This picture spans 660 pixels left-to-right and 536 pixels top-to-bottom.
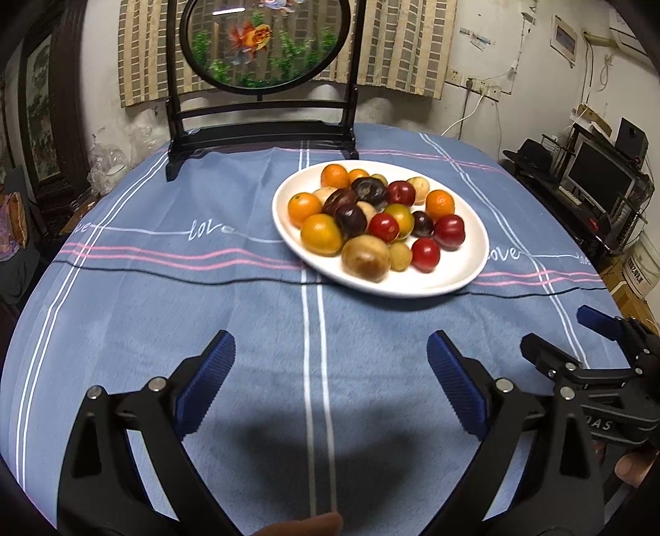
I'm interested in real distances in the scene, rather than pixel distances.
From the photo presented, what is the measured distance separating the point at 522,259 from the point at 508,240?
0.140 ft

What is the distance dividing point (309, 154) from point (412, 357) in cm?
40.3

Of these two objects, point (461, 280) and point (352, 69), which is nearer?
point (461, 280)

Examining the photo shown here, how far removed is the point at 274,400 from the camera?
6.08 inches

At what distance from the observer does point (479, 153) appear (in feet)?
1.82

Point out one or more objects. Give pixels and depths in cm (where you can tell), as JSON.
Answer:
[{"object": "glossy white oval plate", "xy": [462, 272]}, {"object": "soft blue tablecloth", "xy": [248, 313], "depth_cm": 20.1}, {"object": "piled fruits", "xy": [371, 215]}]

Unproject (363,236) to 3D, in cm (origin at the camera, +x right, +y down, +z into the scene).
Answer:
(3.0, -2.2, 22.8)

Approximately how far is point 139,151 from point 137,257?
1.16 meters

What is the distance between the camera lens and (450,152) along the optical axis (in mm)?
505

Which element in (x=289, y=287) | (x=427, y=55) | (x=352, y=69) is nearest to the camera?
(x=289, y=287)

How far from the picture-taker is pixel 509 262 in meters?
0.27

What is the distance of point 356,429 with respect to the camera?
14.5 centimetres

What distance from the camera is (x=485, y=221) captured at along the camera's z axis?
32.9 cm

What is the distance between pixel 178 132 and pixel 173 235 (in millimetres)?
269

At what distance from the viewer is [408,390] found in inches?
6.57

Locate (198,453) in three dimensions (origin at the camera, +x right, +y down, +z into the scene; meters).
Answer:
(-0.088, 0.129, 0.116)

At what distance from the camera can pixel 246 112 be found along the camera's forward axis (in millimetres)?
927

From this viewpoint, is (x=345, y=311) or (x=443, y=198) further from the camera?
(x=443, y=198)
